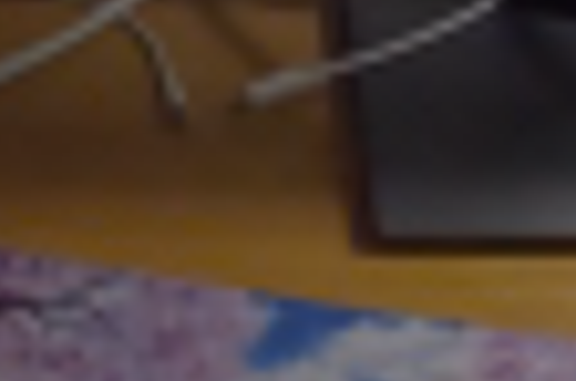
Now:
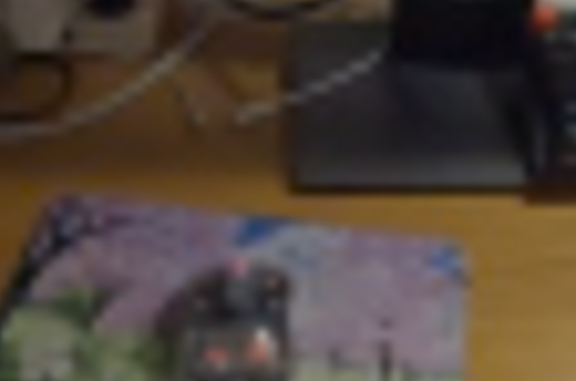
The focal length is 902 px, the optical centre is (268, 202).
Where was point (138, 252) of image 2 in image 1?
[42, 375]
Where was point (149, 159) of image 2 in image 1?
[78, 168]
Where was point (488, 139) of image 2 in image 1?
out of view
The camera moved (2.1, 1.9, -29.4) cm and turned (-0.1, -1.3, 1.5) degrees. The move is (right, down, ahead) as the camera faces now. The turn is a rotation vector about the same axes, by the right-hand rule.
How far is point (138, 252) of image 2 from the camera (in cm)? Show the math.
Same point in image 1: (42, 375)
Lens distortion: too large to triangulate
Depth by eye ≈ 53.5 cm
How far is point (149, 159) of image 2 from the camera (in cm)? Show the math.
Same point in image 1: (78, 168)
Lens distortion: small
Without the rotation = (78, 168) rotated by (0.1, 1.3, -1.5) degrees = (98, 171)
Shift in x = 98 - 149 = -51 px
Pixels from centre = 98 - 268 = -170 px
Depth = (focal length · move right - pixels from centre · move ahead) / shift = (902 · 2.1 - (-170) · (-29.4)) / (-51) = (1894.2 - 4998) / (-51) = -3103.8 / (-51) = 60.9 cm
